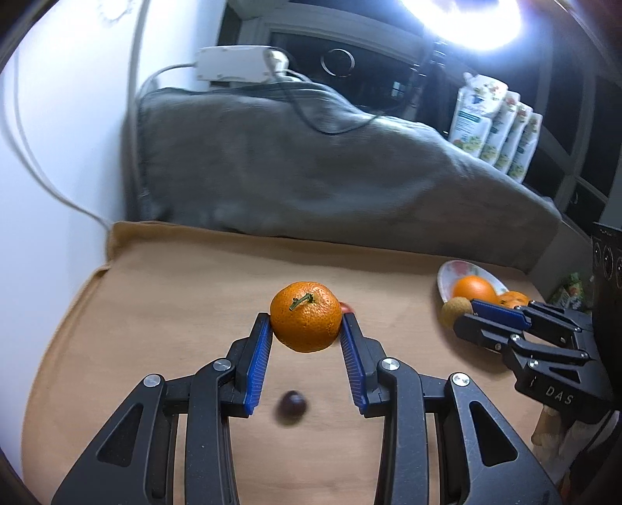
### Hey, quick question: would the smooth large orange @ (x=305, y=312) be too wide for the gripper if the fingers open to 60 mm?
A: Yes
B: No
B

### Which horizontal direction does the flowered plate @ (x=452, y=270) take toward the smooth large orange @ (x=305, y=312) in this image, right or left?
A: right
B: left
B

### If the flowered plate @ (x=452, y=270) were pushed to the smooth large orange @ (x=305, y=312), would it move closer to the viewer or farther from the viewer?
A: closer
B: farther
A

